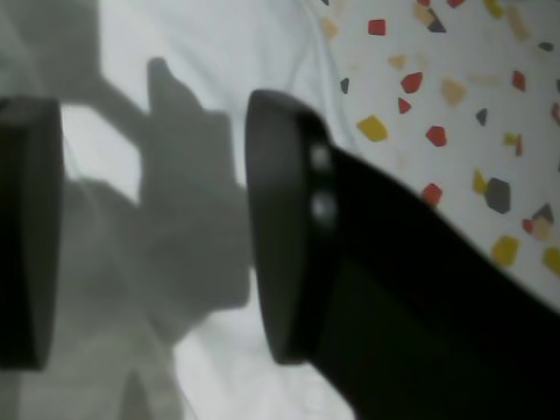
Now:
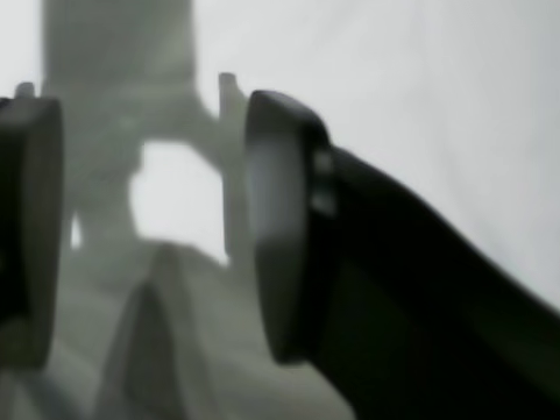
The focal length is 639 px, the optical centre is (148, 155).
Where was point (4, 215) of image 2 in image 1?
on the gripper
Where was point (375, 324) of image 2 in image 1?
on the gripper
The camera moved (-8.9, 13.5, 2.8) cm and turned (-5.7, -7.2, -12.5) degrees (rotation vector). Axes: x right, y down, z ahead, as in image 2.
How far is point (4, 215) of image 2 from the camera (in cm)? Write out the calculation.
Same point in image 1: it moves with the camera, so can't triangulate
Depth ≈ 8.6 cm
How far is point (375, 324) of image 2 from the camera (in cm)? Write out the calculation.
Same point in image 1: it moves with the camera, so can't triangulate
Depth ≈ 7.6 cm
